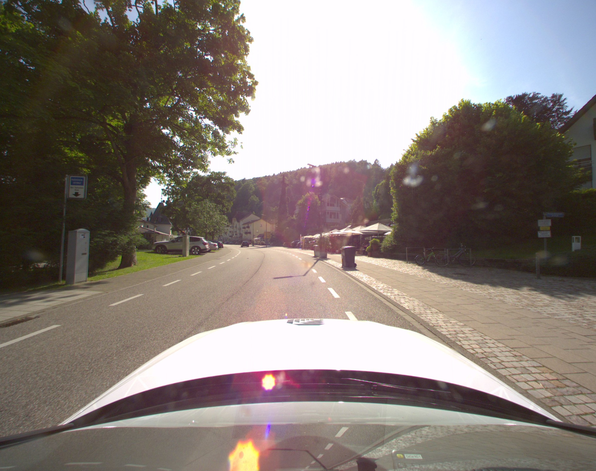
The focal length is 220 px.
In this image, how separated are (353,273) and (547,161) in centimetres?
1227

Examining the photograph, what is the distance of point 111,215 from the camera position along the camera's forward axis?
9.89 metres

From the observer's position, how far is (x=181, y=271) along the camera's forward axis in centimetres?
1023

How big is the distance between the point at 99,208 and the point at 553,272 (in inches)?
680

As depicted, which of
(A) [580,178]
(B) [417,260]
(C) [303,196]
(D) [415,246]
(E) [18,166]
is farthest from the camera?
(C) [303,196]

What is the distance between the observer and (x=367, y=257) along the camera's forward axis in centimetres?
1691

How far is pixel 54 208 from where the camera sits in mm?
7202

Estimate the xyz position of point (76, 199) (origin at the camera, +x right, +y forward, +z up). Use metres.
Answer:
(-7.56, 7.47, 1.16)

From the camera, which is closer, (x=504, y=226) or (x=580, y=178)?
(x=504, y=226)

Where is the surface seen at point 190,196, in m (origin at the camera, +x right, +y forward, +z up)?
(-26.21, 52.36, 8.77)

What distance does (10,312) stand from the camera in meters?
4.49

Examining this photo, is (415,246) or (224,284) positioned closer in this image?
(224,284)

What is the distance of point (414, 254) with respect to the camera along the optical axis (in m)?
13.8

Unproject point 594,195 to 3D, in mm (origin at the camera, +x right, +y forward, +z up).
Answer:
(20562, 15688, 2692)

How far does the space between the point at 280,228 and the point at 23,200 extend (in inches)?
2184

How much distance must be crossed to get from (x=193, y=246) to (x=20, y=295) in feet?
47.8

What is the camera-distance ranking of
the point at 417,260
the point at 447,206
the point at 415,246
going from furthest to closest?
1. the point at 415,246
2. the point at 447,206
3. the point at 417,260

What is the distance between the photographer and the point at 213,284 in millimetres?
7416

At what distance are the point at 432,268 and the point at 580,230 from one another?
518 inches

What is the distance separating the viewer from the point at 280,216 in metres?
69.2

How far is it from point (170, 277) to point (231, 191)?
173 ft

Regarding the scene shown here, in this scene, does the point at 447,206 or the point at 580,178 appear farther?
the point at 580,178

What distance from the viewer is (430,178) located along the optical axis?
1326 cm
